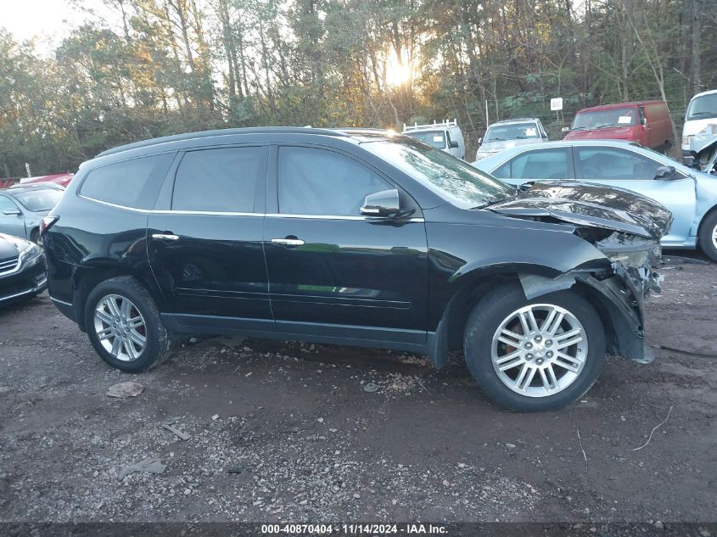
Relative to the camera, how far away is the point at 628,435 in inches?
123

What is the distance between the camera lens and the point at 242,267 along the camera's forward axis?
395cm

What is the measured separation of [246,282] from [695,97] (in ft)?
46.6

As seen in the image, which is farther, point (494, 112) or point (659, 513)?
point (494, 112)

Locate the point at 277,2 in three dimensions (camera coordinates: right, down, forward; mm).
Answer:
(-3611, -11773, 23953)

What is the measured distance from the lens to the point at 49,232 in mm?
4773

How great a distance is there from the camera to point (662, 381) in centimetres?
370

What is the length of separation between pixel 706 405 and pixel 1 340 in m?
6.47

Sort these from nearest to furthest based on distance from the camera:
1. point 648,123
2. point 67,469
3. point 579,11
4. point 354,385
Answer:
point 67,469
point 354,385
point 648,123
point 579,11

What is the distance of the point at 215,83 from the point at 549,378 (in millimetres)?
26017

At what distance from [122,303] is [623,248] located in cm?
380

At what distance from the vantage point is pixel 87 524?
2.75m

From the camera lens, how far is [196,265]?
4105 mm

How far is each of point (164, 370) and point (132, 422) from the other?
86 centimetres

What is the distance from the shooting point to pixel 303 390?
4004 millimetres

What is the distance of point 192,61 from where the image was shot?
2638cm

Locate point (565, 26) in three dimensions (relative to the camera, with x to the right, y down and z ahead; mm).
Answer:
(8657, -10111, 22594)

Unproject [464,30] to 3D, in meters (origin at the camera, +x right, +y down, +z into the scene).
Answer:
(4.59, -10.28, 23.38)

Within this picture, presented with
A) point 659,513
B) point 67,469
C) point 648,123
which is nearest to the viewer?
point 659,513

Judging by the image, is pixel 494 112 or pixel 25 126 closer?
pixel 494 112

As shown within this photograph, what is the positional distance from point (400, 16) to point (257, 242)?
2193cm

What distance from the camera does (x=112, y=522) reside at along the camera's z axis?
2762mm

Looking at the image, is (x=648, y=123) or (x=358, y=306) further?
(x=648, y=123)
